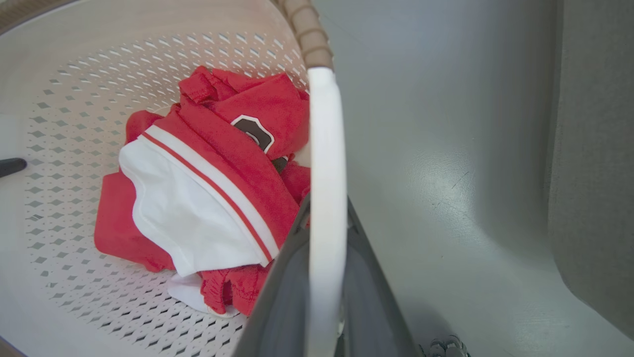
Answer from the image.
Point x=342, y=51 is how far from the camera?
13.9 inches.
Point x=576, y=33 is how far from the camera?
7.7 inches.
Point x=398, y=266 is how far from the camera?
14.5 inches.
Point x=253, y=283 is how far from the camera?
7.3 inches.
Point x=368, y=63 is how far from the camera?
13.5 inches.
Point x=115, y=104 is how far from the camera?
9.3 inches.
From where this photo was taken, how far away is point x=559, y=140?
8.2 inches.
